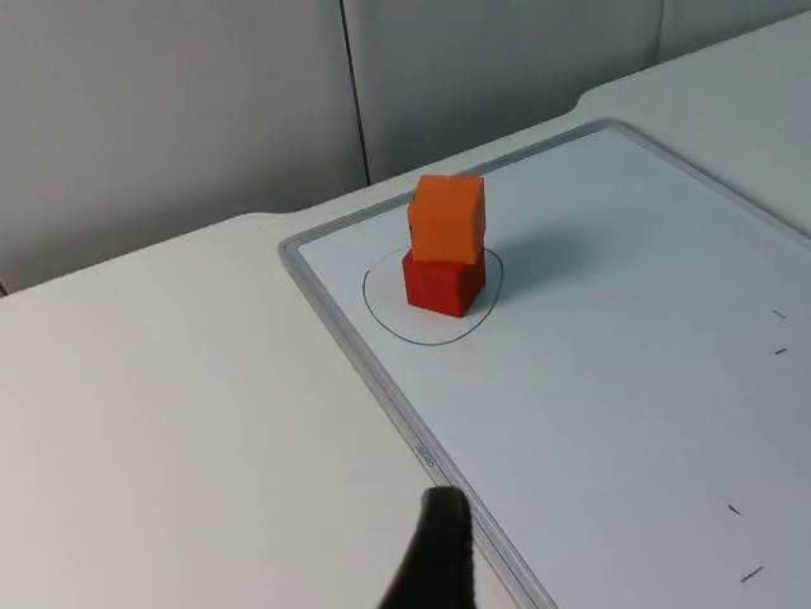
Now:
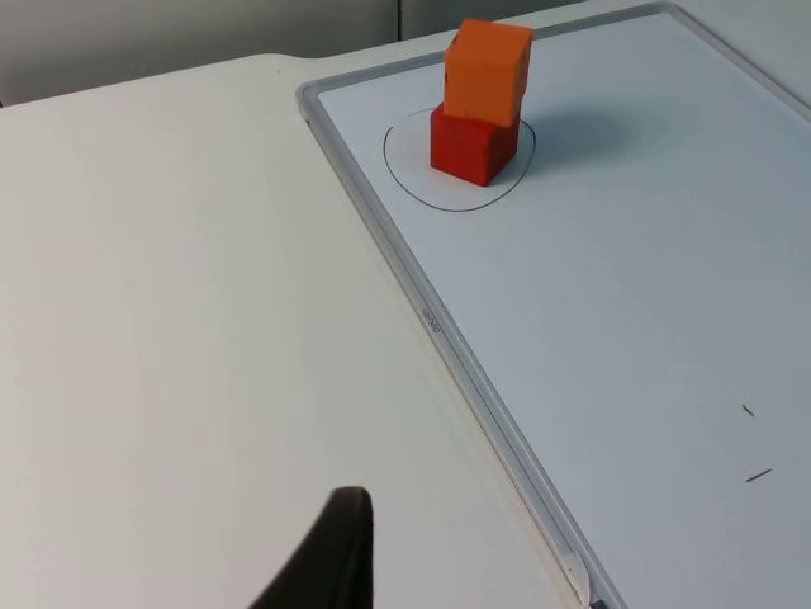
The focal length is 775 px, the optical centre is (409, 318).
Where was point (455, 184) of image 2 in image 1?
[433, 318]
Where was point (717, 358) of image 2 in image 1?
[698, 461]
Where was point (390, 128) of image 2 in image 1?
[368, 272]
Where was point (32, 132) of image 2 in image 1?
[36, 318]
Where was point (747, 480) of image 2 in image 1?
[741, 580]
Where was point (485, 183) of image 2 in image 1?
[461, 314]
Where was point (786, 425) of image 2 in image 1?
[771, 520]
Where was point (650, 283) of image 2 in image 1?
[626, 393]
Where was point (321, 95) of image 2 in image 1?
[301, 248]
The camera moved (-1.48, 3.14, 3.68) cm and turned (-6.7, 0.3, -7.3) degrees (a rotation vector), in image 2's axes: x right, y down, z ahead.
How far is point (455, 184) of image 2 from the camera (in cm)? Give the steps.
Match in image 1: (433, 318)
Lens distortion: small
Corrected for the turn = (433, 318) rotated by (6.7, -0.3, 7.3) degrees = (435, 230)
Parallax in y = 230 − 184 = 46 px
Pixels from centre = 230 − 318 = -88 px
Depth = (focal length × move down − pixels from centre × move ahead) ÷ parallax = (775 × 3.14 − (-88) × 3.68) ÷ 46 = (2433.5 − (-323.84)) ÷ 46 = 2757.34 ÷ 46 = 59.9 cm
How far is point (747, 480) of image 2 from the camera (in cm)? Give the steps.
Match in image 1: (741, 580)
Lens distortion: small
Corrected for the turn = (741, 580) rotated by (6.7, -0.3, 7.3) degrees = (696, 520)
Parallax in x = 696 − 747 = -51 px
Pixels from centre = 696 − 409 = 287 px
Depth = (focal length × move right − pixels from centre × move ahead) ÷ parallax = (775 × (-1.48) − 287 × 3.68) ÷ (-51) = (-1147 − 1056.16) ÷ (-51) = -2203.16 ÷ (-51) = 43.2 cm
